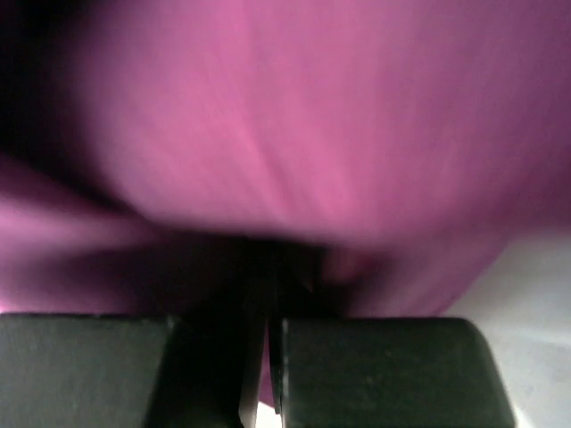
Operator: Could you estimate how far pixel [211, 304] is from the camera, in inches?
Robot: ~3.5 inches
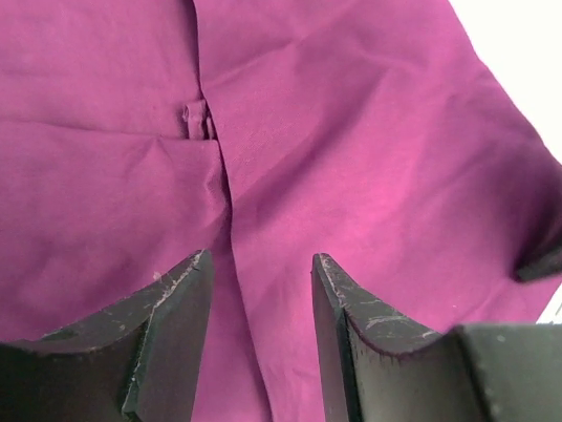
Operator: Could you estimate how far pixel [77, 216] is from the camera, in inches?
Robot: ~7.2 inches
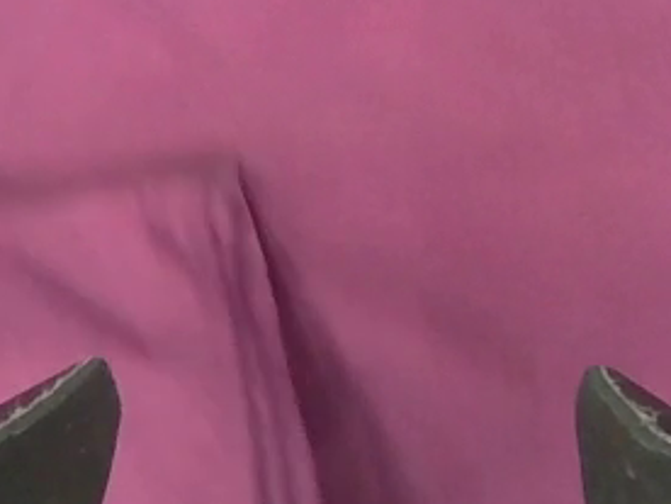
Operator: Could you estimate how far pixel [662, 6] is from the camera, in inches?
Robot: ~9.9 inches
